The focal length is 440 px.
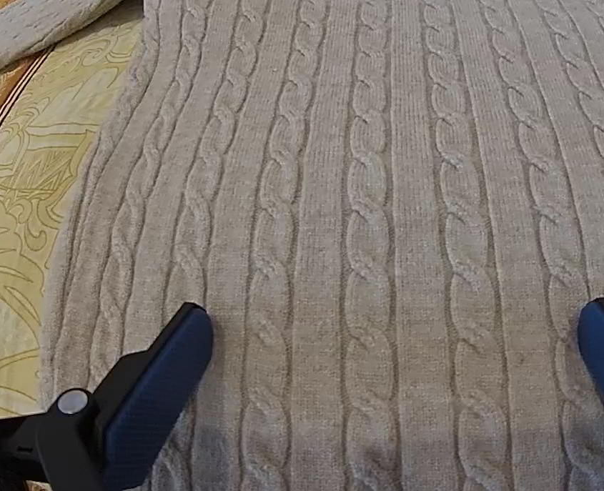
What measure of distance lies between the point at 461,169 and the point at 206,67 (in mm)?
107

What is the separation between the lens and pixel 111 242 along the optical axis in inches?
5.18

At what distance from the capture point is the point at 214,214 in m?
0.131

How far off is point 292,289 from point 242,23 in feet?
0.398

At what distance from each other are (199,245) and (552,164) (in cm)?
10.9

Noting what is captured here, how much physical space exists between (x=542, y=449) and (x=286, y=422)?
0.203ft

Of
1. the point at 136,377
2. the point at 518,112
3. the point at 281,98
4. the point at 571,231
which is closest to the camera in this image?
the point at 136,377

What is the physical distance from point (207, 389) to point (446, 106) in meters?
0.114

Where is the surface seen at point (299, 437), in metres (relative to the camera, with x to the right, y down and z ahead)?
(-0.002, 0.047, 0.100)

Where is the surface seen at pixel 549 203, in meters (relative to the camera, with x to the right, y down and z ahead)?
(0.070, -0.011, 0.111)

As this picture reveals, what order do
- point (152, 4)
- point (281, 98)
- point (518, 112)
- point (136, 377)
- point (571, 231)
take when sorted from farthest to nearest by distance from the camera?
point (152, 4)
point (281, 98)
point (518, 112)
point (571, 231)
point (136, 377)

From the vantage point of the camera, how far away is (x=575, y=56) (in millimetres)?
136

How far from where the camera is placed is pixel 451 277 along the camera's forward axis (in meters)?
0.109

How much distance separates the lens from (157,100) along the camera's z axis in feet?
0.523

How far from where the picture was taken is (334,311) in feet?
0.365

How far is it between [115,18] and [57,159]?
10.6 centimetres

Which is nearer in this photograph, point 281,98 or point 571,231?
point 571,231

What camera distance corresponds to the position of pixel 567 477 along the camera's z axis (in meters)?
0.081

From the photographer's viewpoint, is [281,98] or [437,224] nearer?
[437,224]

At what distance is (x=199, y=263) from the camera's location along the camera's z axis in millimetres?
123

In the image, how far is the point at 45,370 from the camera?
0.117 m

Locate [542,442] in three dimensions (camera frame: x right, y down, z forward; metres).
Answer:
(0.054, 0.050, 0.087)

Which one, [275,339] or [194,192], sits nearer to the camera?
[275,339]
